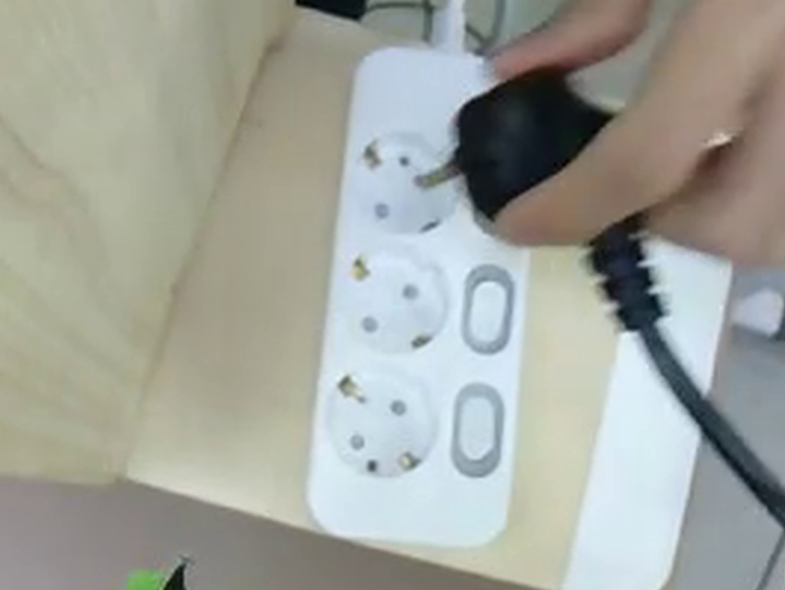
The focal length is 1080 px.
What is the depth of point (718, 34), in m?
0.226
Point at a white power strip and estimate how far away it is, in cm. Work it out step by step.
Pixel: (422, 345)
Endpoints: (405, 540), (449, 50)
Span in the image = sqrt((449 - 405)^2 + (540 - 50)^2) = 492 px
Real span: about 17.6 cm
Distance from the camera = focal length * real span / span in the image = 1080 * 17.6 / 492 = 38.6 cm
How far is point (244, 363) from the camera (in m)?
0.396
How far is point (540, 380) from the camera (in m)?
0.411
